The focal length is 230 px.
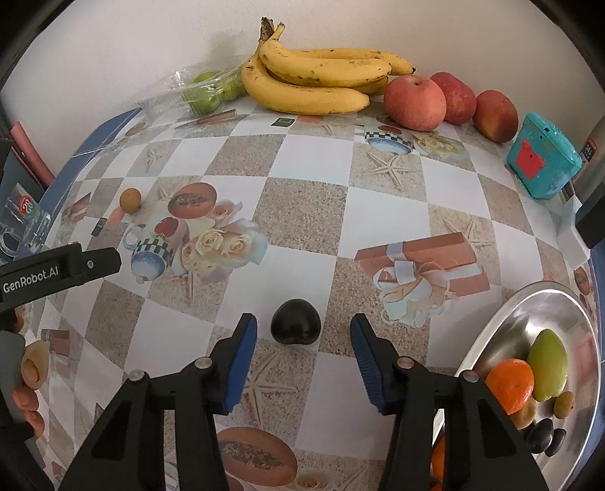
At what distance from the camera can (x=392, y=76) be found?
0.198 metres

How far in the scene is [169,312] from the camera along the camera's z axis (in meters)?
0.140

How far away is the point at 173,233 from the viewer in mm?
169

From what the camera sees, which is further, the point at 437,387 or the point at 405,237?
the point at 405,237

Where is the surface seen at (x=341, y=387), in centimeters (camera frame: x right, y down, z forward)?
(2.2, 7.1, 11.3)

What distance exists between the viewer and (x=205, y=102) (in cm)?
24.0

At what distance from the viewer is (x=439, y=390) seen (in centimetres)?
6.2

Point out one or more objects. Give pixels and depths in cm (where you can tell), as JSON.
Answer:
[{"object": "metal bowl", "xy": [529, 314]}, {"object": "green fruit", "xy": [548, 365]}, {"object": "teal box", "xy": [541, 159]}, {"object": "clear plastic box", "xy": [206, 93]}, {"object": "dark plum", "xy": [296, 327], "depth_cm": 11.3}]

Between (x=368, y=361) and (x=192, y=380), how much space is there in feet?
0.221

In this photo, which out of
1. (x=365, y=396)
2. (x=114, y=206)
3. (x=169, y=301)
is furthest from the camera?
(x=114, y=206)

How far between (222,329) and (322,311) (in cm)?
6.2

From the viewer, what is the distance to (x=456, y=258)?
13.9 centimetres

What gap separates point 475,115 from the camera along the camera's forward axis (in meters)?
0.203

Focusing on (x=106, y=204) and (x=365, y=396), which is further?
(x=106, y=204)

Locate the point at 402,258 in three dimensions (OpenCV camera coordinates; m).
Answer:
(0.066, -0.001, 0.143)

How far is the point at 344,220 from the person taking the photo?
159 mm

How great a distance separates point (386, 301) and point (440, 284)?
0.041 metres

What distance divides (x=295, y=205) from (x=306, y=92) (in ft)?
0.485
